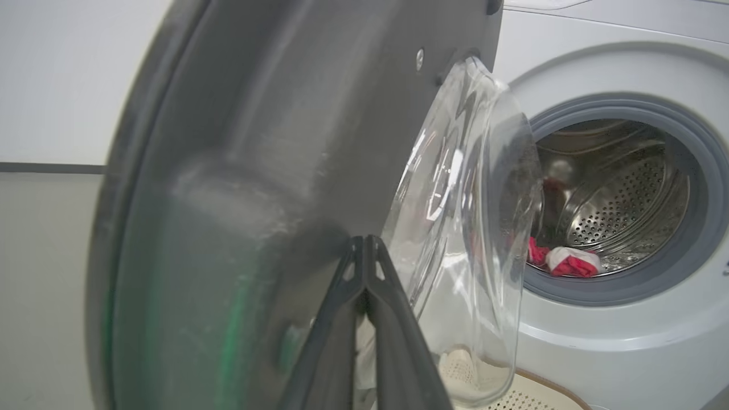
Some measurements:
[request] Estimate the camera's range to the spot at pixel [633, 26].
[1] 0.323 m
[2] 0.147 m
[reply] [1]
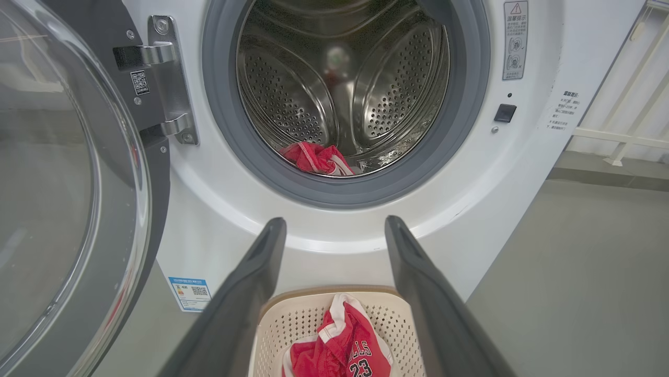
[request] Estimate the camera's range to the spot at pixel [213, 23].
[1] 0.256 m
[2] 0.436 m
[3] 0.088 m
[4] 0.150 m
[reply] [1]
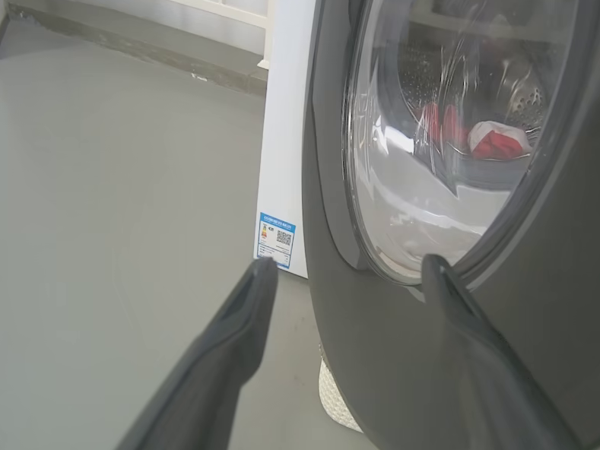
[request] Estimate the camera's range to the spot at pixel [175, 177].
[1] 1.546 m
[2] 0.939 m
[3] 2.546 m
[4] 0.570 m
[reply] [2]
